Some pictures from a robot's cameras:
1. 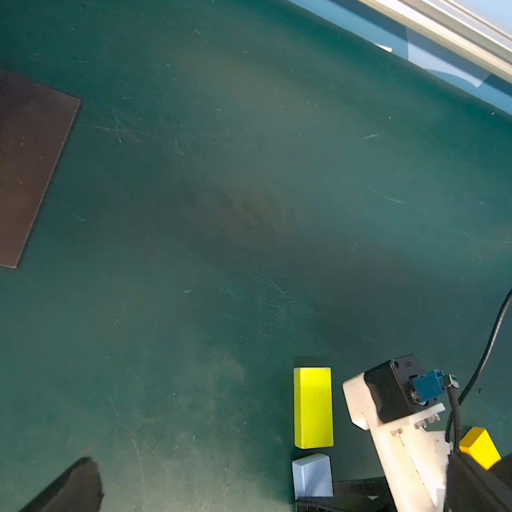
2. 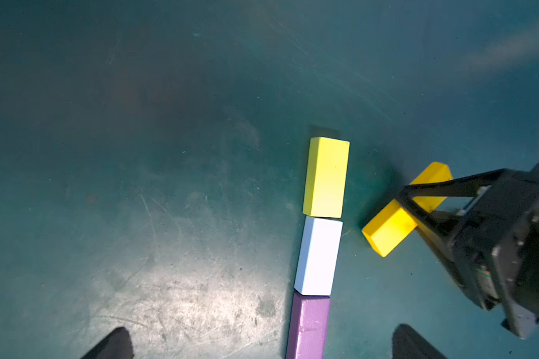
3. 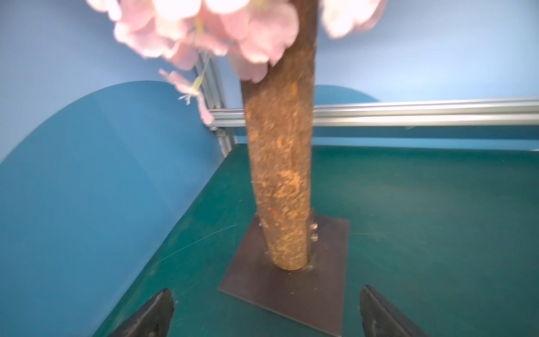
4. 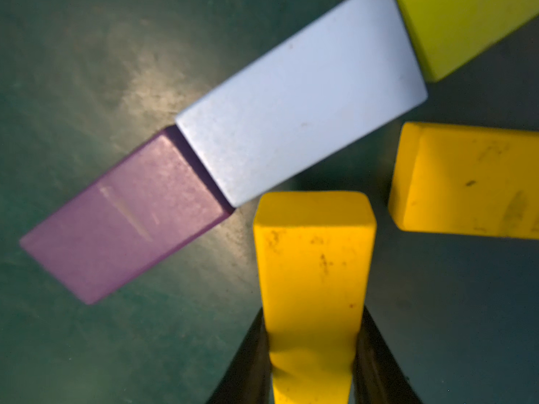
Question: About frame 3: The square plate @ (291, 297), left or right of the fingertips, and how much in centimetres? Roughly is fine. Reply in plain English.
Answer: Estimate: 3 centimeters right.

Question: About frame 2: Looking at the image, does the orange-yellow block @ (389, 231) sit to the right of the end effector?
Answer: yes

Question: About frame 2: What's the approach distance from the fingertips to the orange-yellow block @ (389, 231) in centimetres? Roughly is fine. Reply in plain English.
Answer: 12 centimeters from the fingertips.

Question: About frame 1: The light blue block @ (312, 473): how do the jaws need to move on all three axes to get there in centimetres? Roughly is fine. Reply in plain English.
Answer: 3 centimeters right, 18 centimeters down and 11 centimeters forward to reach the light blue block @ (312, 473).

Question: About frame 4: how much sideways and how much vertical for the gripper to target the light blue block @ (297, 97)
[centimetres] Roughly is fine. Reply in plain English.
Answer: Move 0 centimeters left and 8 centimeters up.

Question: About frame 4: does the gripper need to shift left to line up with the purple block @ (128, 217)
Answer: yes

